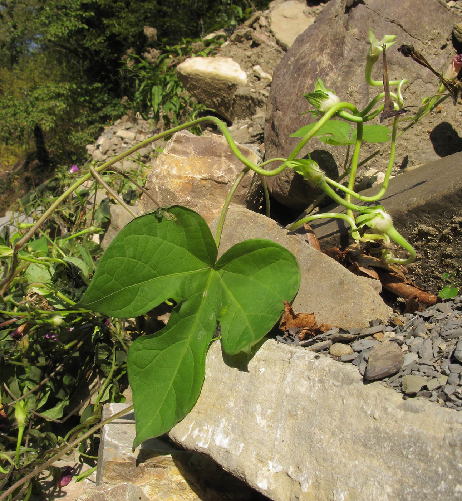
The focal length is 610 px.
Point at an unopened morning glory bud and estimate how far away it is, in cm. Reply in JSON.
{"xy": [322, 97], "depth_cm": 35.9}
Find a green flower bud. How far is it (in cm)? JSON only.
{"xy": [308, 170], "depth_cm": 33.6}
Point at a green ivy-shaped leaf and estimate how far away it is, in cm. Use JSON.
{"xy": [198, 306], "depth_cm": 32.6}
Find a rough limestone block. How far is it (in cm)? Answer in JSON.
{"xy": [316, 273], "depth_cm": 34.8}
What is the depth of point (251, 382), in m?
0.309
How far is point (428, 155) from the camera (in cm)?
44.3
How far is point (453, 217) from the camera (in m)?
0.339
